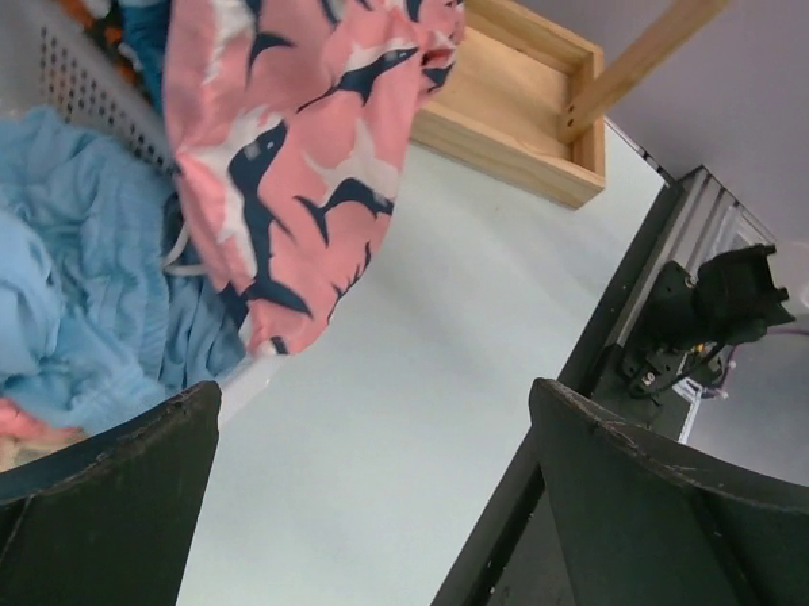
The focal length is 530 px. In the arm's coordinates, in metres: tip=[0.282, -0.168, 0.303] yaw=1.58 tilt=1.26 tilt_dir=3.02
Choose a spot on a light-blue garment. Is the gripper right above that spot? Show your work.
Light-blue garment: pixel (65, 257)
Spot straight below the gripper: (238, 478)
Error right in the image ≈ -0.139 m
Error up in the image ≈ 0.143 m
Image right, in the arm's axes = (cos(yaw), sin(yaw)) = (cos(1.58), sin(1.58)) = (-0.009, 1.000)
Image up, in the arm's axes = (-sin(yaw), cos(yaw)) = (-1.000, -0.009)
Move = error right × image right + error up × image up = -0.139 × (-0.009, 1.000) + 0.143 × (-1.000, -0.009) = (-0.142, -0.140) m
Target = tip + move = (0.282, -0.168) + (-0.142, -0.140) = (0.140, -0.308) m
Distance to move = √((-0.142)² + (-0.140)²) = 0.199 m
Lined up (within 0.02 m)? 0.199 ≥ 0.02, so no
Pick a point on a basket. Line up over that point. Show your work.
Basket: pixel (65, 81)
Spot straight below the gripper: (238, 478)
Error right in the image ≈ -0.159 m
Error up in the image ≈ 0.274 m
Image right, in the arm's axes = (cos(yaw), sin(yaw)) = (cos(1.58), sin(1.58)) = (-0.009, 1.000)
Image up, in the arm's axes = (-sin(yaw), cos(yaw)) = (-1.000, -0.009)
Move = error right × image right + error up × image up = -0.159 × (-0.009, 1.000) + 0.274 × (-1.000, -0.009) = (-0.273, -0.161) m
Target = tip + move = (0.282, -0.168) + (-0.273, -0.161) = (0.009, -0.329) m
Distance to move = √((-0.273)² + (-0.161)²) = 0.317 m
Lined up before the move (within 0.02 m)? 0.317 ≥ 0.02, so no
